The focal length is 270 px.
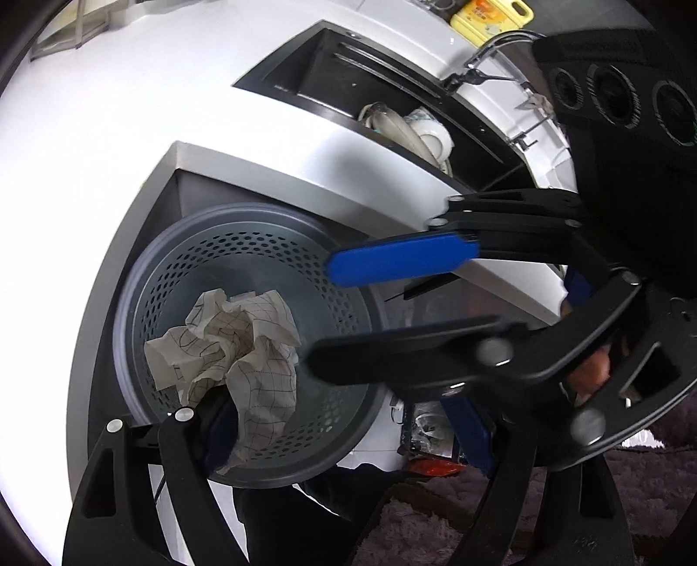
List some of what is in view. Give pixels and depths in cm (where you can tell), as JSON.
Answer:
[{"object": "sink", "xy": [348, 83], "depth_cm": 47.9}, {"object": "crumpled paper", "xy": [231, 353]}, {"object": "grey perforated bin", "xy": [261, 235], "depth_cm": 27.8}]

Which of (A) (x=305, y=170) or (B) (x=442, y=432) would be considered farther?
(B) (x=442, y=432)

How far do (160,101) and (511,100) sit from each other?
0.797 meters

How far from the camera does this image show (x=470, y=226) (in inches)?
3.92

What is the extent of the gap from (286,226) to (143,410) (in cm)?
22.2

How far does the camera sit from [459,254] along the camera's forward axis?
9.8 cm

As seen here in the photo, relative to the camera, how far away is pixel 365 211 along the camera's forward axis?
0.226 m

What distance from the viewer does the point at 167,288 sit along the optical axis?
24.1 centimetres

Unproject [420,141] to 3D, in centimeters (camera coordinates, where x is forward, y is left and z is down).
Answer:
(42.1, -13.1, -27.3)

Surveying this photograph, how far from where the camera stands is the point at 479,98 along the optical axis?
1.688 feet

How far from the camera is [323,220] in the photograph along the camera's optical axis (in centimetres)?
26.3

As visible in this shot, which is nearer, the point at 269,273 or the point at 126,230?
the point at 126,230

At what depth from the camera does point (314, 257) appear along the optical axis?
0.303 m

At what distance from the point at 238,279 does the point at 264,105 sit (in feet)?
0.799

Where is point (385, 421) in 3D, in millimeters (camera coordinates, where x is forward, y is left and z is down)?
(1029, -154, 551)

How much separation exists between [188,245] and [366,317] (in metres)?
0.203

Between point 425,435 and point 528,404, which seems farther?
point 425,435

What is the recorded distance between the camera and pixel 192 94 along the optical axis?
6.68 inches
